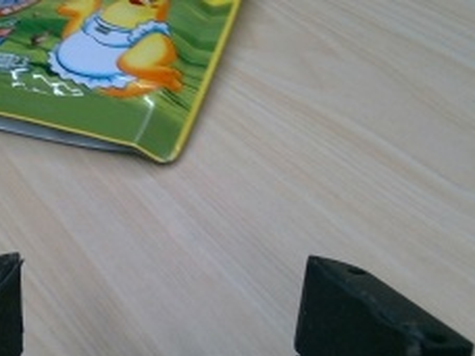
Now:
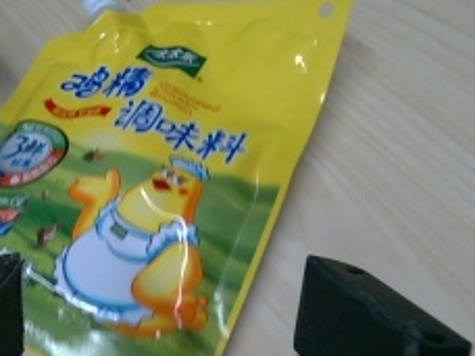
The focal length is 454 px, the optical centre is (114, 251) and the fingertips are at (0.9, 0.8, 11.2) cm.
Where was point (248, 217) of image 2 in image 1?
[209, 24]
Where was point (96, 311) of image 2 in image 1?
[89, 80]
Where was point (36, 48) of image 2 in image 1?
out of view
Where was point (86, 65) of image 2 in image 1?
out of view
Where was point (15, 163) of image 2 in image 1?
[5, 2]
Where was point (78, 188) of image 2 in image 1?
[64, 7]
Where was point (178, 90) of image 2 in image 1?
out of view
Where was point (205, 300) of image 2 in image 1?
[179, 73]
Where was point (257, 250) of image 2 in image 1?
[218, 45]
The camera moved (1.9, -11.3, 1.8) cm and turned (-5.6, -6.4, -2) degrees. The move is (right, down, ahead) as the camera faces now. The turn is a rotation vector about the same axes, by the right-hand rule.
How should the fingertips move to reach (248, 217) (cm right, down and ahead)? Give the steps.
Match in image 1: (209, 24)
Lens distortion: small
With the camera's turn undone = (209, 24) rotated by (5.6, 6.4, 2) degrees = (280, -38)
Disparity in y = -38 - 217 = -255 px
Pixels from centre = -38 - 251 = -289 px
Depth = (focal length × move down - pixels from centre × move ahead) / disparity = (454 × (-11.3) - (-289) × 1.8) / (-255) = (-5130.2 - (-520.2)) / (-255) = -4610 / (-255) = 18.1 cm
Right of the camera = (x - centre x) × depth / focal length = (248 - 114) × 18.1 / 454 = 5.3 cm
Down from the camera = (y - centre y) × depth / focal length = (217 - 251) × 18.1 / 454 = -1.4 cm
Offset = (right, down, depth) - fingertips = (5.3, -1.4, 18.1) - (0.9, 0.8, 11.2) = (4.4, -2.2, 6.9) cm
Is that point where the fingertips would close? no
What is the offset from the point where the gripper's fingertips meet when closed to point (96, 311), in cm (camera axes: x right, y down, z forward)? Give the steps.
Match in image 1: (89, 80)
Lens distortion: small
With the camera's turn undone = (89, 80) rotated by (5.6, 6.4, 2) degrees = (147, 27)
Disparity in y = 27 - 311 = -284 px
Pixels from centre = 27 - 251 = -224 px
Depth = (focal length × move down - pixels from centre × move ahead) / disparity = (454 × (-11.3) - (-224) × 1.8) / (-284) = (-5130.2 - (-403.2)) / (-284) = -4727 / (-284) = 16.6 cm
Right of the camera = (x - centre x) × depth / focal length = (96 - 114) × 16.6 / 454 = -0.7 cm
Down from the camera = (y - centre y) × depth / focal length = (311 - 251) × 16.6 / 454 = 2.2 cm
Offset = (right, down, depth) - fingertips = (-0.7, 2.2, 16.6) - (0.9, 0.8, 11.2) = (-1.6, 1.4, 5.4) cm
Is that point where the fingertips would close? no
